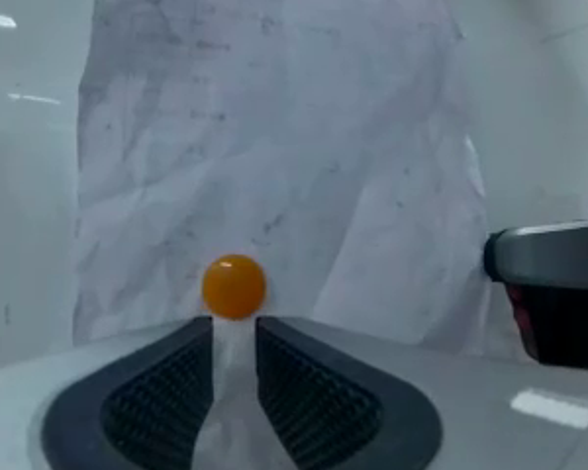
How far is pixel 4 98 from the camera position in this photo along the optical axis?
0.10 meters

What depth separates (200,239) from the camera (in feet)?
0.44

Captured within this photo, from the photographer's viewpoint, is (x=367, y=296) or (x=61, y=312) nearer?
(x=61, y=312)

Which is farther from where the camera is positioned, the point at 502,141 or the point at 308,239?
the point at 502,141

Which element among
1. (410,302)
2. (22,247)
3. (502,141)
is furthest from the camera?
(502,141)

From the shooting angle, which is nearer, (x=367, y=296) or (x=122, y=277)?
(x=122, y=277)

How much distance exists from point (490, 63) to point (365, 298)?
223mm

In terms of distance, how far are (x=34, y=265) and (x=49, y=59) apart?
0.11 metres

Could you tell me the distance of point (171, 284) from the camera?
5.16 inches

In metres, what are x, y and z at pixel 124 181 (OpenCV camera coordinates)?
(-0.076, -0.023, 0.118)

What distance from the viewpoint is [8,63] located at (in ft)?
0.31

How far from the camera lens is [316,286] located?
155 mm

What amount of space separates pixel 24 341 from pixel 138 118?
0.13m

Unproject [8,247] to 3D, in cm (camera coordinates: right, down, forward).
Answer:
(-13.6, 1.3, 10.5)

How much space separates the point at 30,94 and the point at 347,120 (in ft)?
0.56

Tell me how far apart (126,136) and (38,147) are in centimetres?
4.9

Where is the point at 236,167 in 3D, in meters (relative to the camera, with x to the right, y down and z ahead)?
(-0.027, -0.032, 0.135)

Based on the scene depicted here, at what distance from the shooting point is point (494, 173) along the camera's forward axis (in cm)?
20.8

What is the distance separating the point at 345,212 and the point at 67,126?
0.492 feet

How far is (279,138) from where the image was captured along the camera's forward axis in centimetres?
14.1

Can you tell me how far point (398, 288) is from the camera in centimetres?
16.2

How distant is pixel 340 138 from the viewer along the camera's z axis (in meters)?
0.15

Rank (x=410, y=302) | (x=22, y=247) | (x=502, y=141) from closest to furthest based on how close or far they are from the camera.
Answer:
1. (x=22, y=247)
2. (x=410, y=302)
3. (x=502, y=141)
